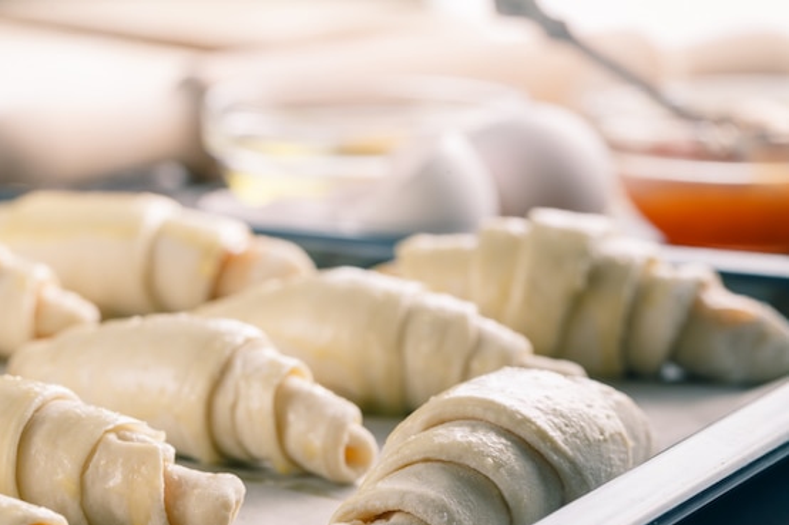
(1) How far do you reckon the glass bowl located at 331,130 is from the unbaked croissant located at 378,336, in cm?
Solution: 20.0cm
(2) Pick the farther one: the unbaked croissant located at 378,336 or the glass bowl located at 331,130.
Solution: The glass bowl
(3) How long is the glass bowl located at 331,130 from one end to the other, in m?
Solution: 0.117m
